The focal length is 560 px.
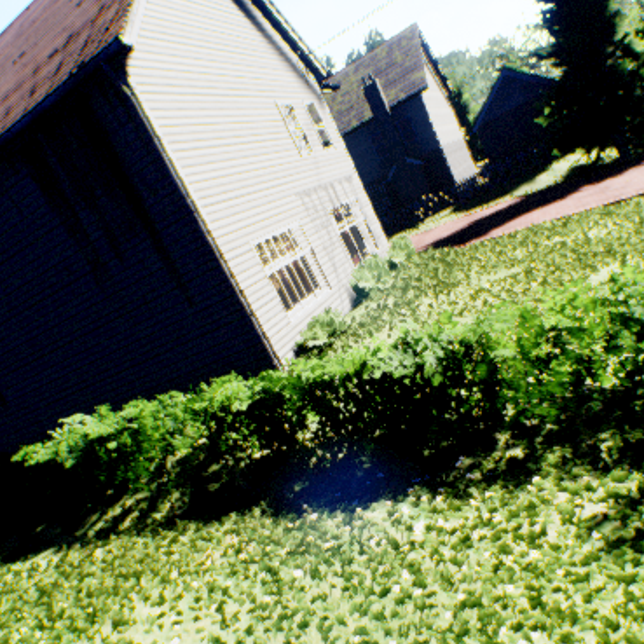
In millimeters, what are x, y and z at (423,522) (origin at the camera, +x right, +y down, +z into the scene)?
(1075, 2126, 5624)

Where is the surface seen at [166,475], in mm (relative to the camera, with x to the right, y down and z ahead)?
(-2631, 2666, 9524)

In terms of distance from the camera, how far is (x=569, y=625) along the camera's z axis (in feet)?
12.4

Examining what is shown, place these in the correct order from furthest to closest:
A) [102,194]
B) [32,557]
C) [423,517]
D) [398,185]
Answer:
[398,185]
[102,194]
[32,557]
[423,517]

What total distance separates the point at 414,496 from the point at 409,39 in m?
38.9

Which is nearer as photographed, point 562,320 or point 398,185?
point 562,320

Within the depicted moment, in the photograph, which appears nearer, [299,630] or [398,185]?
[299,630]

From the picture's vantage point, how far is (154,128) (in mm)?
11544

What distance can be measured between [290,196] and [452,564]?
480 inches

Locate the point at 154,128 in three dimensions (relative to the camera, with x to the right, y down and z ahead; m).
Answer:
(-3.19, -3.66, 11.54)

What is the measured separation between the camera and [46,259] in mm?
13682

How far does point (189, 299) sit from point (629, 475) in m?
9.74

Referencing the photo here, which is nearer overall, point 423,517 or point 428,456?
point 423,517

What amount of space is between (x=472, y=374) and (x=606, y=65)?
27.1 metres

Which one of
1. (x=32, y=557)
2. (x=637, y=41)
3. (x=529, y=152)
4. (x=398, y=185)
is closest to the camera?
(x=32, y=557)

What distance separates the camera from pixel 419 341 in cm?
682

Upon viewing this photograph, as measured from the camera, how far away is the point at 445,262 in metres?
16.8

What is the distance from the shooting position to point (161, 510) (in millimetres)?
8442

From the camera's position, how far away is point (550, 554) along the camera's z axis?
177 inches

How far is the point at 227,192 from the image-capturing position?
13.0m

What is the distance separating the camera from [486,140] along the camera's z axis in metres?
35.3

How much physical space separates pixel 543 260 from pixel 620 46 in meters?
17.4

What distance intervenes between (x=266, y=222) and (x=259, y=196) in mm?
687
